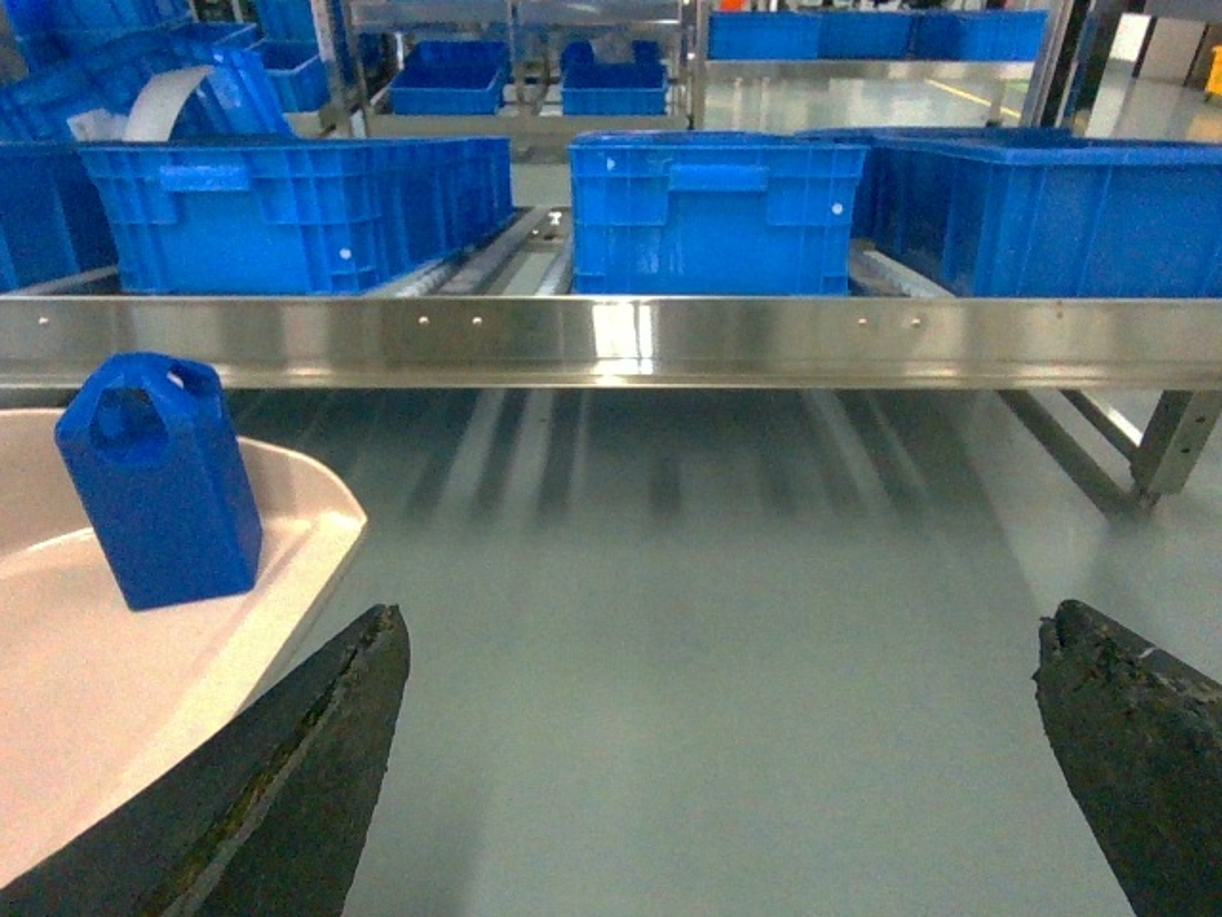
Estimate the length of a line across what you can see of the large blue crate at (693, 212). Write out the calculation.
True span ≈ 29.8 cm
Opposite edges: (572, 211), (849, 215)
Apparent span = √((849 − 572)² + (215 − 211)²) = 277 px
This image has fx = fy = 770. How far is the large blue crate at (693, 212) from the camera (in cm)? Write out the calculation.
Depth = focal length × true span / apparent span = 770 × 29.8 / 277 = 82.8 cm
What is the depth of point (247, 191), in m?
0.835
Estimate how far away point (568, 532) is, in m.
1.133
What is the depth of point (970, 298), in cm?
77.3
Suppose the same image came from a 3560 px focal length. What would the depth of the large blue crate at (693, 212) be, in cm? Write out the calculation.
Depth = focal length × true span / apparent span = 3560 × 29.8 / 277 = 383.0 cm
